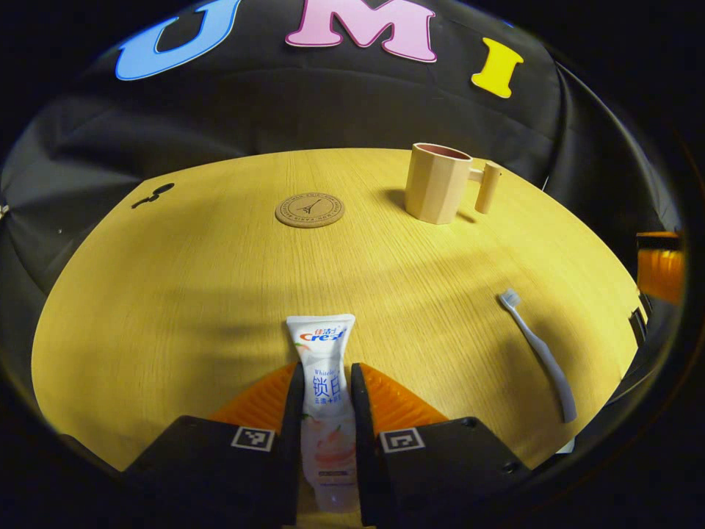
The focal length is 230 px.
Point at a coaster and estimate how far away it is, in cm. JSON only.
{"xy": [311, 210], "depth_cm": 30.5}
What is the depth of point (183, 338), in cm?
16.2
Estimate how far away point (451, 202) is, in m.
0.257
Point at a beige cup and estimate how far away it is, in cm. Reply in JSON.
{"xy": [440, 170], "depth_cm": 22.6}
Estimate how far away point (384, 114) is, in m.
0.452
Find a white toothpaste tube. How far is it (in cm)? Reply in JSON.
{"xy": [320, 331], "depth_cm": 16.0}
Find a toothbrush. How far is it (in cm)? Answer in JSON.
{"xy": [510, 298], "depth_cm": 18.1}
